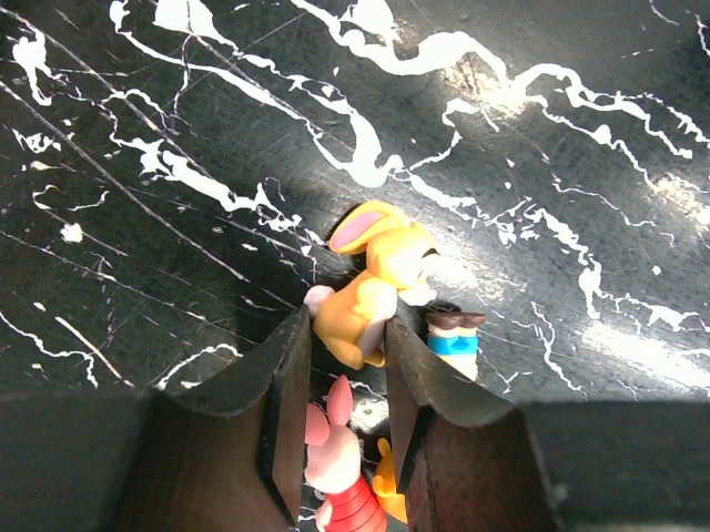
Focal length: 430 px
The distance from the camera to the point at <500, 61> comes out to 6.1 in.
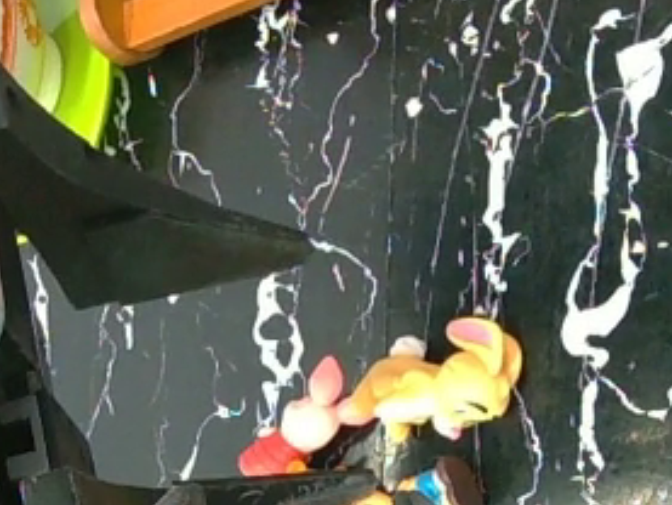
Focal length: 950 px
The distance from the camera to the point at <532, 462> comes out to 11.5 in.
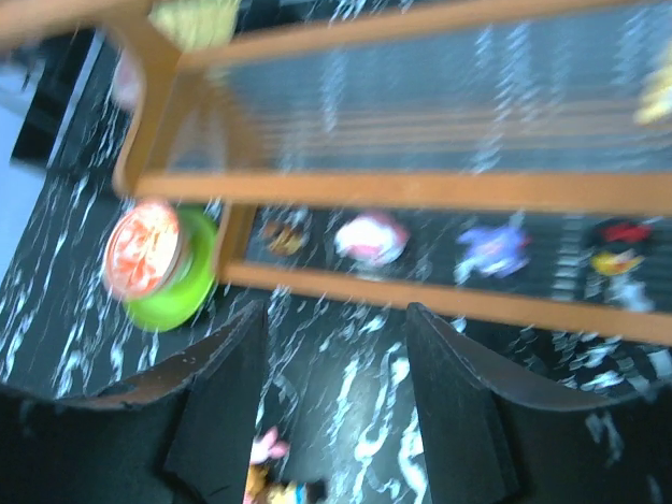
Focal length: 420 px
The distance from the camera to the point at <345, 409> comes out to 15.2 in.
